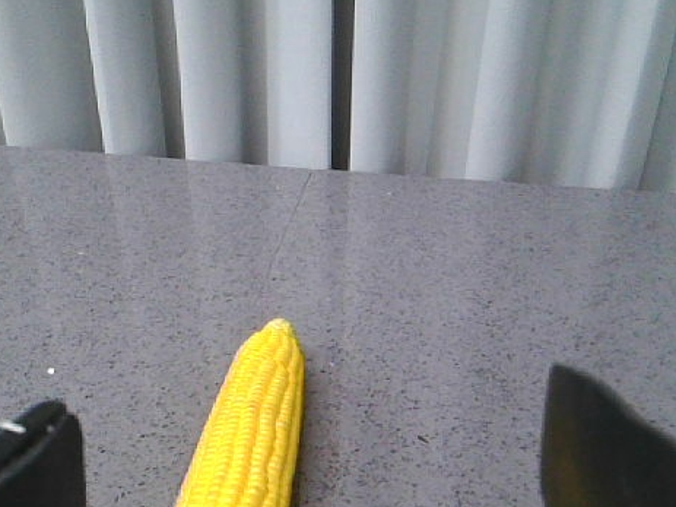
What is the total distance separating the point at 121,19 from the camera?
69.6cm

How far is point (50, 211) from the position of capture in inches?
24.97

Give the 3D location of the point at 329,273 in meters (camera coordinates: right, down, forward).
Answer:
(-0.007, 0.016, 0.554)

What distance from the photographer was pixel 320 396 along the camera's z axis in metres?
0.43

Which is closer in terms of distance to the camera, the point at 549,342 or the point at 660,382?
the point at 660,382

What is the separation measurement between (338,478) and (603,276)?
28.9 centimetres

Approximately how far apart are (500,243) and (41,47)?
1.635ft

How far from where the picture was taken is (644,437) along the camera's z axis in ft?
0.31

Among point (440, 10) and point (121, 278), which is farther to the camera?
point (440, 10)

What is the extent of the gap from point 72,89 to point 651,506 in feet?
2.53

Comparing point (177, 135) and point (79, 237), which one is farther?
point (177, 135)

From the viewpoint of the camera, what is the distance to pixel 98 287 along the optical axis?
53.1 cm

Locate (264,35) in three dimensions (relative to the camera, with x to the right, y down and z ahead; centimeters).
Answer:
(-7.1, -21.1, 69.7)

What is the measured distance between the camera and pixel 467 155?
28.52 inches

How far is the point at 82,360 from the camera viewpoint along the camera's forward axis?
455mm

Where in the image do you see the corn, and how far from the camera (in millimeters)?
[243,459], 325 millimeters

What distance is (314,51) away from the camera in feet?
2.25

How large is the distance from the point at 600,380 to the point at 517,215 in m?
0.22
